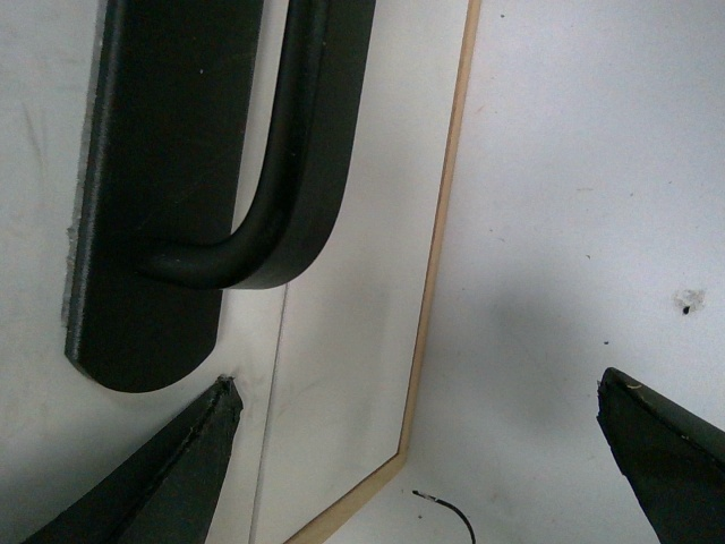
Say which is nearer to the lens: the handle at pixel column 297, row 149 or pixel column 424, row 362.
the handle at pixel column 297, row 149
Estimate the real-world distance between the handle at pixel column 297, row 149 and pixel column 79, row 75.
approx. 35 mm
Please tell me whether pixel column 94, row 286 or pixel column 570, row 311 is farther from the camera.
pixel column 570, row 311
